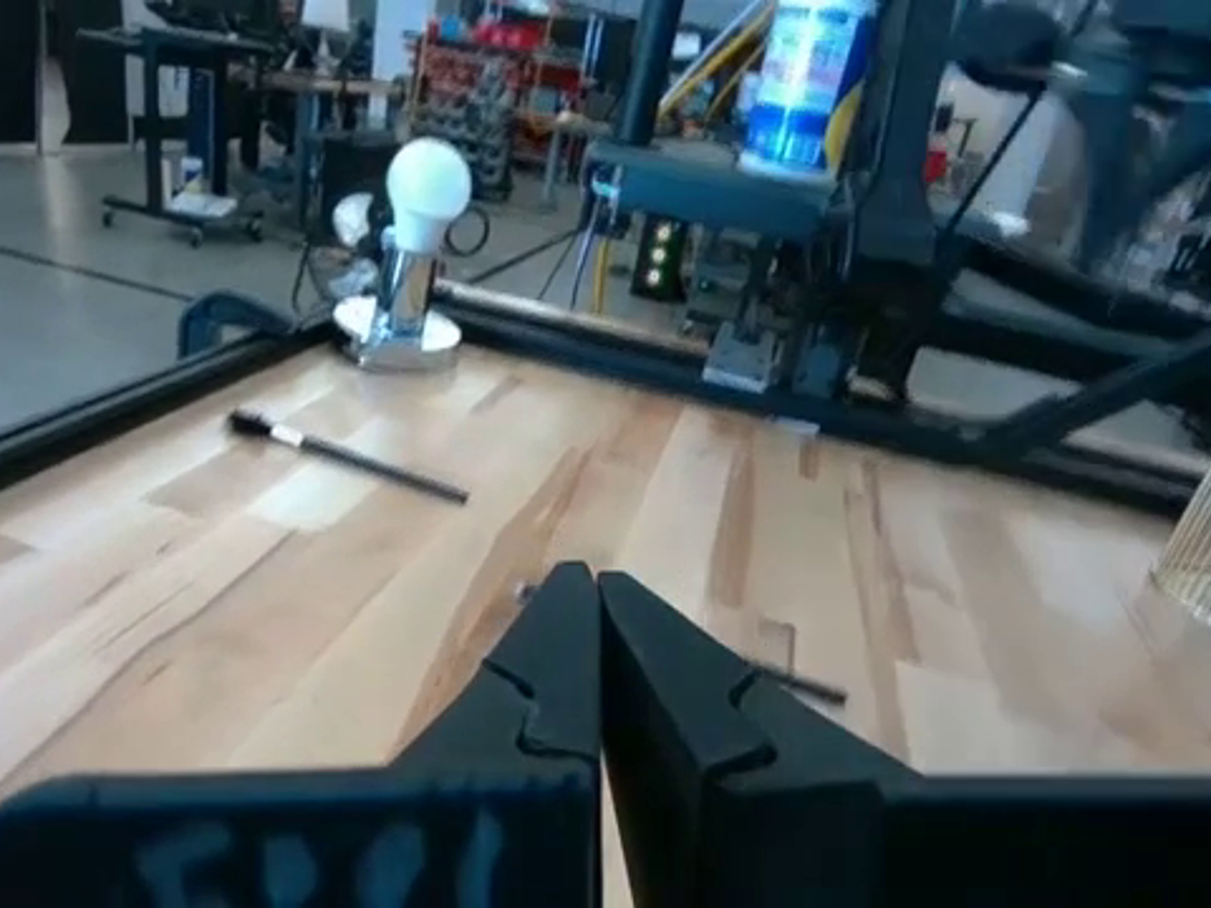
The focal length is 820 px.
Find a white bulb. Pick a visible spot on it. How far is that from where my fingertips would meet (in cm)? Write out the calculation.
Where the fingertips would meet: pixel (605, 604), depth: about 11.0 cm
White bulb: pixel (430, 177), depth: about 55.6 cm
Ahead = object depth - fingertip depth = 55.6 - 11.0 = 44.6 cm
Right of the fingertips: about -7.8 cm
Down from the fingertips: about -21.2 cm
Straight-line distance = sqrt(ahead^2 + right^2 + down^2) = sqrt(44.6^2 + (-7.8)^2 + (-21.2)^2) = 50.0 cm
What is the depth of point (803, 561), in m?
0.43
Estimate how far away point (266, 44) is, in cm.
374.9
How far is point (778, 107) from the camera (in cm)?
85.7
